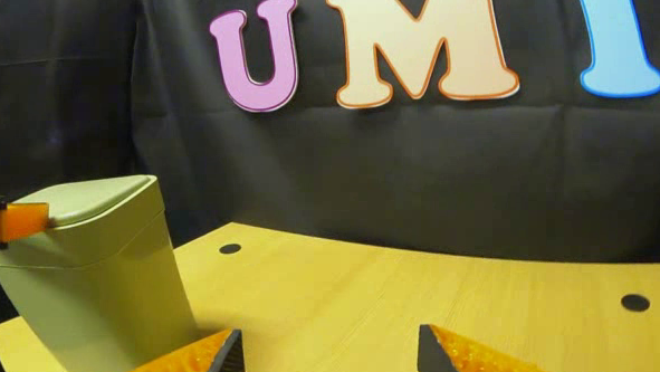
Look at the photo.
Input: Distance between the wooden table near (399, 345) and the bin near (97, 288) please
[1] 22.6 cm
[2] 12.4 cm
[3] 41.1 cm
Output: 3
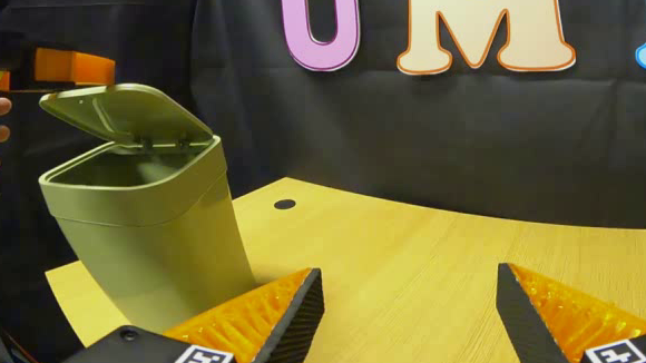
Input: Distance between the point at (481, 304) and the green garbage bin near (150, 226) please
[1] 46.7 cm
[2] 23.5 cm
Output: 1
